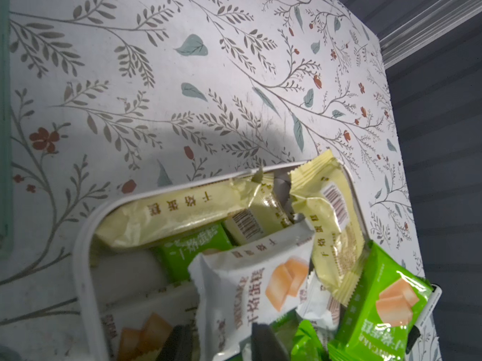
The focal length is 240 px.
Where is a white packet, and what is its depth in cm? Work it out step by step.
Position in the image: (319, 306)
Endpoints: (303, 319), (332, 296)
Apparent size = sqrt((332 - 303)**2 + (319 - 296)**2) = 37 px
Physical size ~ 2.5 cm
Distance = focal length * physical size / apparent size = 240 * 2.5 / 37 = 16.2 cm
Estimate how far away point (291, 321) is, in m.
0.15
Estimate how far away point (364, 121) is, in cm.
34.6
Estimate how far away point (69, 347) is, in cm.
11.7
